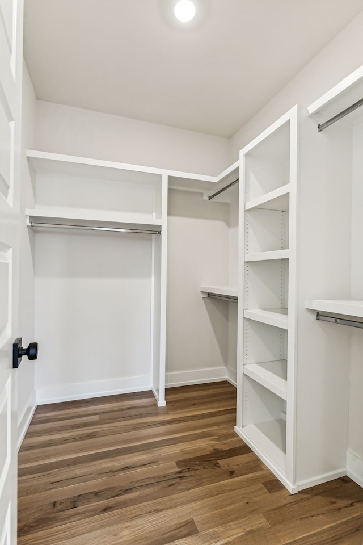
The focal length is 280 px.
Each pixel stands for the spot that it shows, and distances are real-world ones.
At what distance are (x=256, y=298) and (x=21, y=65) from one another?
185cm

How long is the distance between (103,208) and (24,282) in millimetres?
1007

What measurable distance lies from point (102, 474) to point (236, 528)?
819 millimetres

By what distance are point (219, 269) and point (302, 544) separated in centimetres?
227

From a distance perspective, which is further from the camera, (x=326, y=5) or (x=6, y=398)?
(x=326, y=5)

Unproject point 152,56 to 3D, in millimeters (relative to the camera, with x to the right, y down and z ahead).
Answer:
(-214, -1582, 2018)

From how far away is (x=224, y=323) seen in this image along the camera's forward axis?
124 inches

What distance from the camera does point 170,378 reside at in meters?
2.93

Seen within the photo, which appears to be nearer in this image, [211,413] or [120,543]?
[120,543]

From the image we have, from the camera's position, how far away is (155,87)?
2.33 m

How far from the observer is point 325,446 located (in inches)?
64.1

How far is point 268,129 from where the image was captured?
177 centimetres

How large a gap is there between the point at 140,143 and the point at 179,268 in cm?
134

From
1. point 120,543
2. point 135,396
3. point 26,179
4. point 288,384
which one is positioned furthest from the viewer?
point 135,396

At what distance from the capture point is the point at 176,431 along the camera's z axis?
211 cm

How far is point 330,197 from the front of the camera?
1.64 m

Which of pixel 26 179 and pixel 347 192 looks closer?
pixel 347 192

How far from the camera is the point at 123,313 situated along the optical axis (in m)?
2.78

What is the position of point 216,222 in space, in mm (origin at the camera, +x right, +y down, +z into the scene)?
(402, -569, 3123)

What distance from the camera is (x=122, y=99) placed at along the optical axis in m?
2.48

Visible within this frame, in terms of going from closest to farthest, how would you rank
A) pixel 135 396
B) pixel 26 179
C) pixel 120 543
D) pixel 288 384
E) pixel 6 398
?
1. pixel 6 398
2. pixel 120 543
3. pixel 288 384
4. pixel 26 179
5. pixel 135 396

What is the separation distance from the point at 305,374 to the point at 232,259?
1.70 metres

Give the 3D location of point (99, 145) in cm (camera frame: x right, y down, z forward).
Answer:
(-80, -124, 268)
